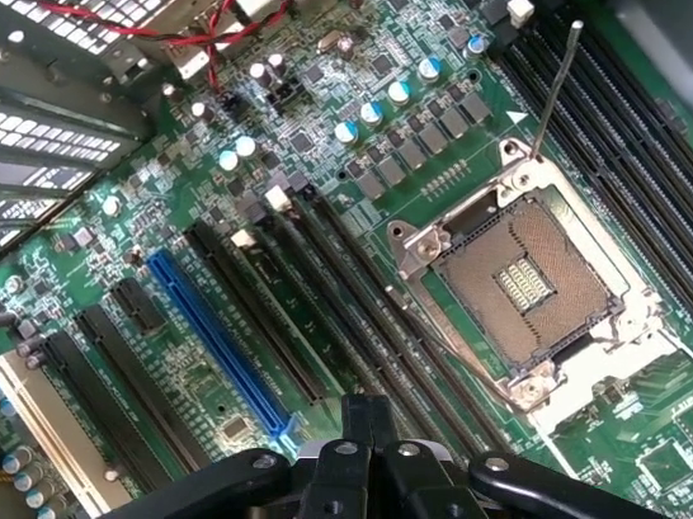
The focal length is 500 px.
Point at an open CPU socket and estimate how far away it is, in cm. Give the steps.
Position in the image: (527, 283)
Opposite edges: (450, 345), (608, 231)
Size in the image = sqrt((608 - 450)^2 + (345 - 231)^2) = 195 px
Actual size ≈ 7.8 cm
Depth = focal length * actual size / size in the image = 500 * 7.8 / 195 = 20.0 cm
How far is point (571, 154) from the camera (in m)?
0.20
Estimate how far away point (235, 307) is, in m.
0.20
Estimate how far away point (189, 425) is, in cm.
21.8
